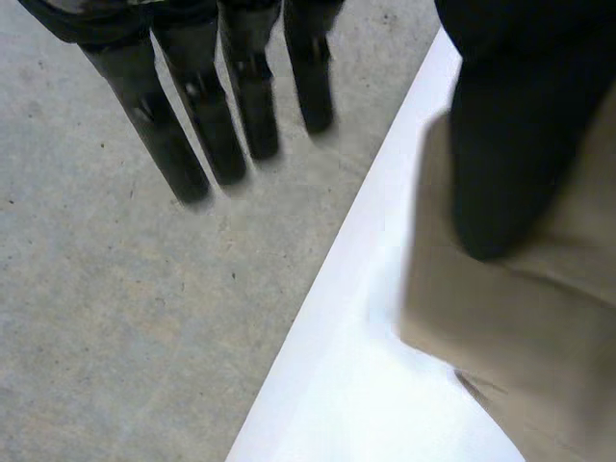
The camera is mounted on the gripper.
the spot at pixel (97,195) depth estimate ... 463 mm
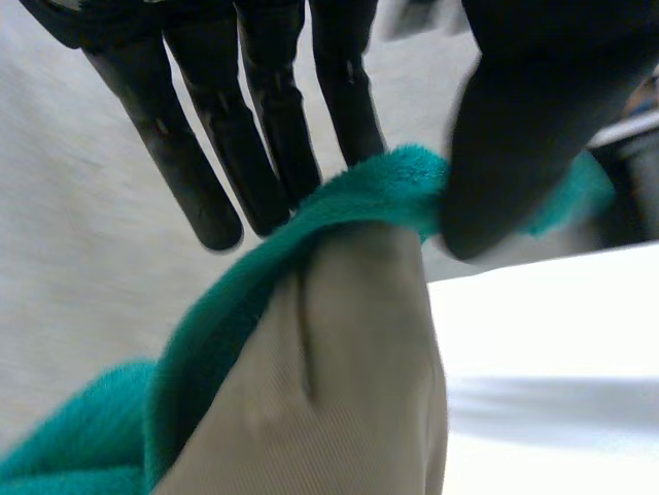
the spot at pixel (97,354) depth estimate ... 543 mm
